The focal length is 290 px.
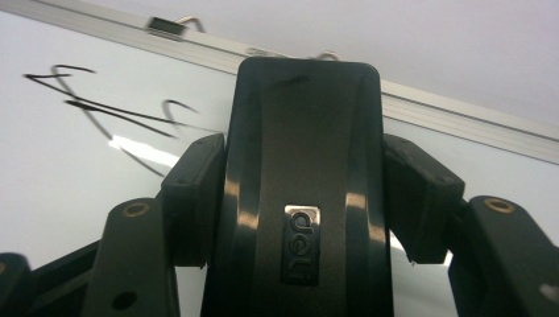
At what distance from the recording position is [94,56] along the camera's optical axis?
139mm

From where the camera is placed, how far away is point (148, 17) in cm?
14.2

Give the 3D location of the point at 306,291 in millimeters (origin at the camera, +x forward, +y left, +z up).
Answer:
(68, -7, -32)

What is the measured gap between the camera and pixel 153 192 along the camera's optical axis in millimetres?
116

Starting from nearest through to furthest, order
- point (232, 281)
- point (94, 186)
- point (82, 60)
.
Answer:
point (232, 281), point (94, 186), point (82, 60)

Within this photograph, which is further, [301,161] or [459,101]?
[459,101]

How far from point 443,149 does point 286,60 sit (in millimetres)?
79

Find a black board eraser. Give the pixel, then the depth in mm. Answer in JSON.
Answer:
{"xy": [303, 119], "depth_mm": 85}

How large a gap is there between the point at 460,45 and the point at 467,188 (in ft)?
0.27

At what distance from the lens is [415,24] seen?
15.7 centimetres

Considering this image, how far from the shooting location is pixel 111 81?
0.441 feet

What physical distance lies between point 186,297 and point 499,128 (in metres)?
0.14

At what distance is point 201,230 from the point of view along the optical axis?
70 mm

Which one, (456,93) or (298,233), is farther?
(456,93)

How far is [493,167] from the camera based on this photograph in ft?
0.40

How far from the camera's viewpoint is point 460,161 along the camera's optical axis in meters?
0.12

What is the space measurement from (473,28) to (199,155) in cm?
16.6

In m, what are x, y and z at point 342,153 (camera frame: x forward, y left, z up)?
(0.081, -0.018, 0.001)
